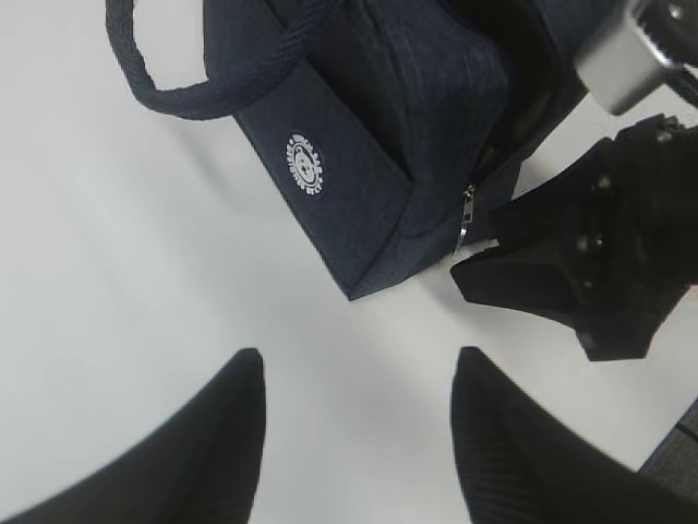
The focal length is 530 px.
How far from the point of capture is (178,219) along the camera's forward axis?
0.341 metres

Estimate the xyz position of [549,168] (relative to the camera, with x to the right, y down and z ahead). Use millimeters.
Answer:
(131, -52, 361)

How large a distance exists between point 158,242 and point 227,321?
6.7cm

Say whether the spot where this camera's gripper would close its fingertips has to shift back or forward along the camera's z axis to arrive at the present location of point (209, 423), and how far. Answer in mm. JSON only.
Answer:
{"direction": "back", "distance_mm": 35}

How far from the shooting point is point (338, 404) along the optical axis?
305mm

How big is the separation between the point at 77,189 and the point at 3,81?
0.341 feet

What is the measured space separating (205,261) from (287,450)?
122 millimetres

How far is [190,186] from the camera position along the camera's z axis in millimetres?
351

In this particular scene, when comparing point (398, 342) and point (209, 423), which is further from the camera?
point (398, 342)

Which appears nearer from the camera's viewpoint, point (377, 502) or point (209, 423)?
point (209, 423)

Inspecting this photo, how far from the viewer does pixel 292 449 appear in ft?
0.960

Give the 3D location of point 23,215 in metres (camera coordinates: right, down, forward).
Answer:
(-0.203, -0.019, 0.332)

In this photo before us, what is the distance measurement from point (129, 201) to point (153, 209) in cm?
1.6

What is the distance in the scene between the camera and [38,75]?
1.227 feet

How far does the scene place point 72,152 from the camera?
0.353 meters

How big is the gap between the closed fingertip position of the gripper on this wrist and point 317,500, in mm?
193

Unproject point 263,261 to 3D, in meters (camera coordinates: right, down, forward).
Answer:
(-0.057, 0.009, 0.335)

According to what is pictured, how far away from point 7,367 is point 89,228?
0.090 meters

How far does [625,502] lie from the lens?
0.215 feet

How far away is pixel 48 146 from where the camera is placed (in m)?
0.353

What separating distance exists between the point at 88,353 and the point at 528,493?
0.940ft

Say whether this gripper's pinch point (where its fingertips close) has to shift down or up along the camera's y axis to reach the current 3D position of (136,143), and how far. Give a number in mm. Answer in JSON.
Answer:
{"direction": "up", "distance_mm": 101}

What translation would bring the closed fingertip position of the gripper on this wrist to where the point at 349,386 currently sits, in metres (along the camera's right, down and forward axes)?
(-0.005, 0.049, 0.189)

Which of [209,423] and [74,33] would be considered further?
[74,33]

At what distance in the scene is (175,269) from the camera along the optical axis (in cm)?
32.8
